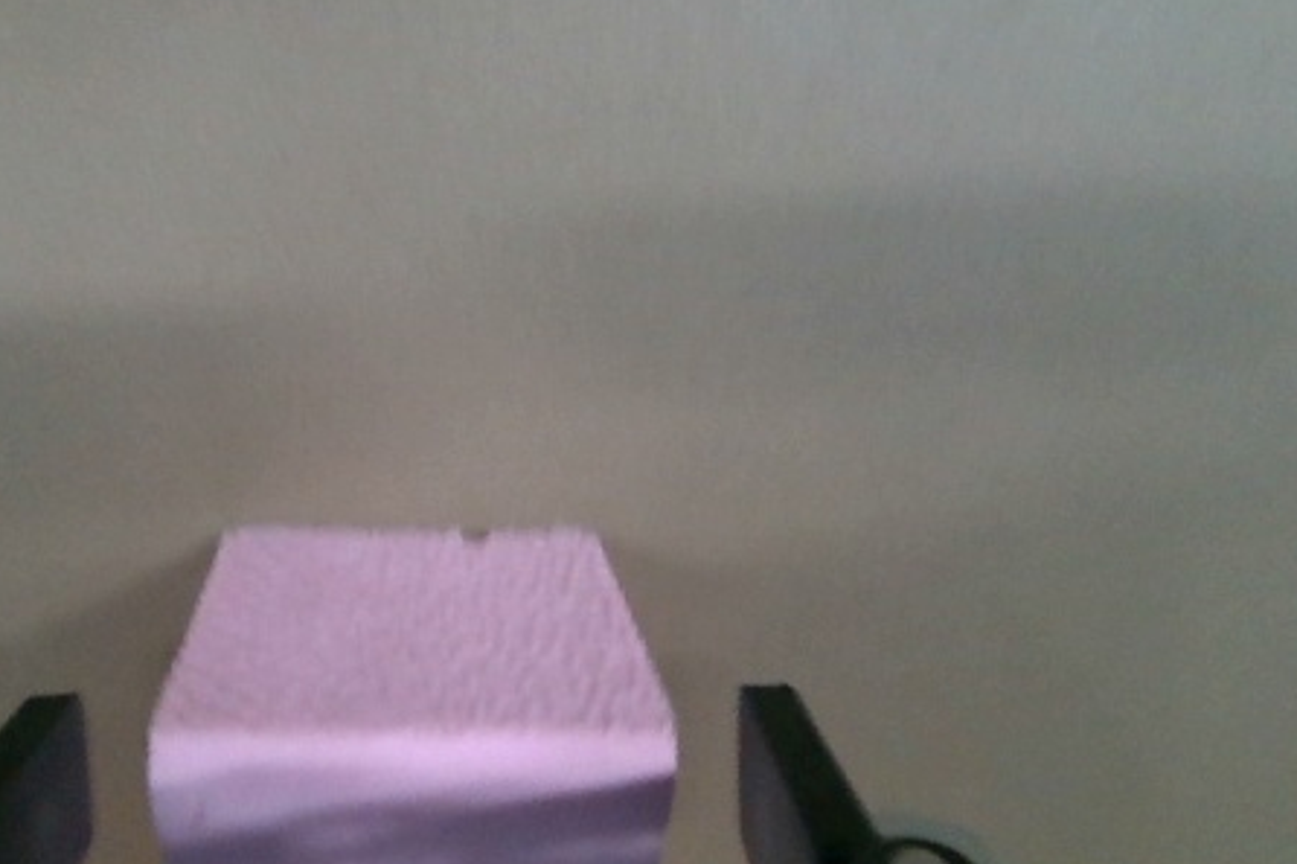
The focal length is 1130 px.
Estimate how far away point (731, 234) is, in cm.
17.9
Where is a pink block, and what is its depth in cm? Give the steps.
Pixel: (411, 728)
Opposite edges: (149, 757), (673, 757)
Apparent span = 673 - 149 = 524 px
True span ≈ 6.0 cm
Distance = focal length · true span / apparent span = 1130 · 6.0 / 524 = 12.9 cm
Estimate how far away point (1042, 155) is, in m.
0.18
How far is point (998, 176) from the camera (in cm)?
18.0
